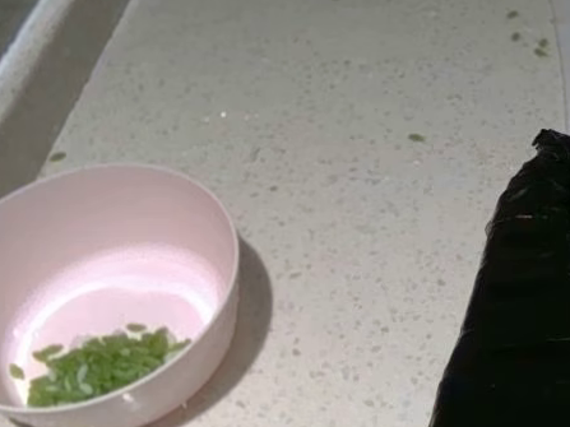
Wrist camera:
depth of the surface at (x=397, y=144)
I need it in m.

0.432 metres

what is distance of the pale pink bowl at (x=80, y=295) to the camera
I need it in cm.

40.2 centimetres

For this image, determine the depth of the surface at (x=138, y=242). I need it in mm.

403 millimetres

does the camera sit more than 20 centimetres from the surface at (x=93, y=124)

Yep

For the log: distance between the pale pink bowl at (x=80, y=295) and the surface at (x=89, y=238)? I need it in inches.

1.0 inches

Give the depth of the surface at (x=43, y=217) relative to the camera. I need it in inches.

15.4 inches

